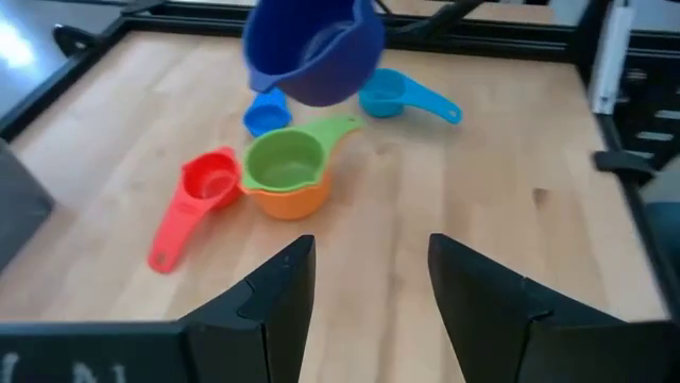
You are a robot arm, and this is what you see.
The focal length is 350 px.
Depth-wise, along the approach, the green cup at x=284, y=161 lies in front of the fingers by 0.258 m.
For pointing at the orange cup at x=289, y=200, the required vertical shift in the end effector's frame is down.
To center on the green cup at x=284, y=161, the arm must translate left.
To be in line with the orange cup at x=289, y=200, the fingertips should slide 0.060 m to the left.
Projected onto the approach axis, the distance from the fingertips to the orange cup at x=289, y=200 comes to 0.200 m.
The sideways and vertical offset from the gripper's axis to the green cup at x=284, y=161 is 0.073 m to the left and 0.036 m down.
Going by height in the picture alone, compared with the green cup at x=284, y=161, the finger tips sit lower.
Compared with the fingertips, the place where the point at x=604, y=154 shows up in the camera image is higher.
